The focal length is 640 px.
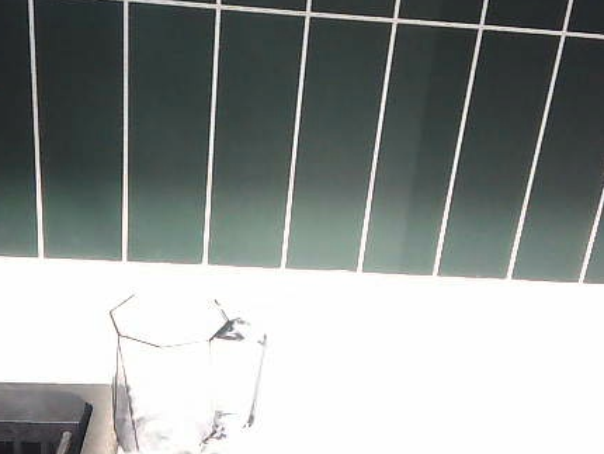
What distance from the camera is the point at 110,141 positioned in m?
0.556

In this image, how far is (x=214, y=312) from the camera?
0.441 metres

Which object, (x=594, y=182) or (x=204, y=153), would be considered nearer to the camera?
(x=204, y=153)

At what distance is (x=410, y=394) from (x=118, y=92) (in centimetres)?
35.9

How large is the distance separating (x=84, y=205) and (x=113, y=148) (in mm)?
61

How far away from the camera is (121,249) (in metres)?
0.594

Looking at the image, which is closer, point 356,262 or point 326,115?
point 326,115

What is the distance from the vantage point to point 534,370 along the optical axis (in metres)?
0.610

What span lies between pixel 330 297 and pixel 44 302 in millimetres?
274

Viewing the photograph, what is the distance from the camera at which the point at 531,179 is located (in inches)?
24.30

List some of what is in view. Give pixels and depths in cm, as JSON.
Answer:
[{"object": "mug", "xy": [174, 374], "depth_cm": 39.9}]

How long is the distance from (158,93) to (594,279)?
46.5cm

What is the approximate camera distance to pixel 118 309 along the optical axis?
420 millimetres

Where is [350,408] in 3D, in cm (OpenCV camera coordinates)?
(3.9, 14.6, 52.0)

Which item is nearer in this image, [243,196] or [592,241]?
[243,196]

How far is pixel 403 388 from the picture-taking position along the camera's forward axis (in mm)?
555

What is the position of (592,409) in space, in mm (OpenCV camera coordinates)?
(242, 153, 559)

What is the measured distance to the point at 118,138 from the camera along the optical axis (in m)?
0.556
